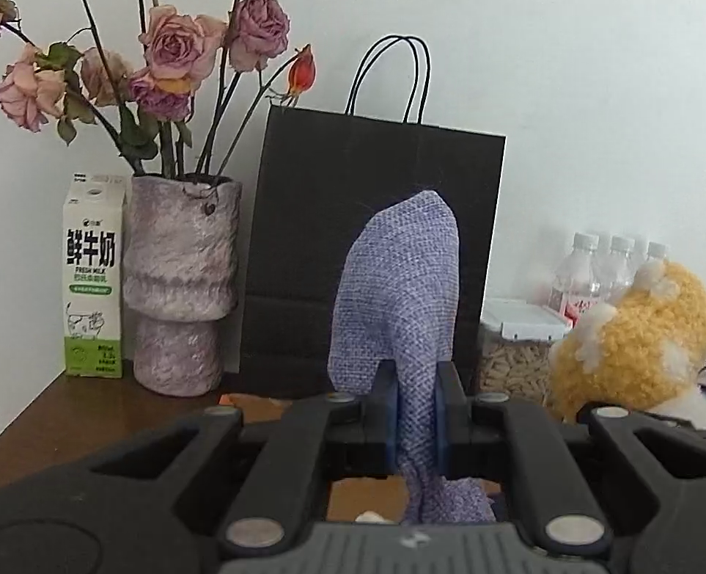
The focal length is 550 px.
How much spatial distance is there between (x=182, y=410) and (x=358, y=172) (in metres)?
0.320

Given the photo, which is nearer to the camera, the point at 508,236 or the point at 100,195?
the point at 100,195

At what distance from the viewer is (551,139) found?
2.172ft

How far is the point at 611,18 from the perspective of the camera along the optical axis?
0.625m

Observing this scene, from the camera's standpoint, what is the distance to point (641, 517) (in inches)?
2.53

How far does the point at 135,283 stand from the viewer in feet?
1.846

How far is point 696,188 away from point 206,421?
0.816 meters

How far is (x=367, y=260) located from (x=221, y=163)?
21.37 inches

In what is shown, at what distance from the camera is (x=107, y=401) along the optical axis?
1.829 ft

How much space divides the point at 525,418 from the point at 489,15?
2.164 feet

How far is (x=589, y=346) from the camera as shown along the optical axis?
207mm

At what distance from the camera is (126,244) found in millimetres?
580

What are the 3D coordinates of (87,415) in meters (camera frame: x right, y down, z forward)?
(-0.280, 0.138, 0.517)

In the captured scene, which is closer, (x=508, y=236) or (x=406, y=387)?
(x=406, y=387)

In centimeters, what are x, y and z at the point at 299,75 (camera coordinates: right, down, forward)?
(-4.7, -17.2, 42.7)

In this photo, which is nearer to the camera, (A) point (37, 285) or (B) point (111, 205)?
(B) point (111, 205)

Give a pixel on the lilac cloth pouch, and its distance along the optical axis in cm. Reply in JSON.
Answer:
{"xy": [399, 304], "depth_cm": 13.1}

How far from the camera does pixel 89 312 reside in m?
0.584
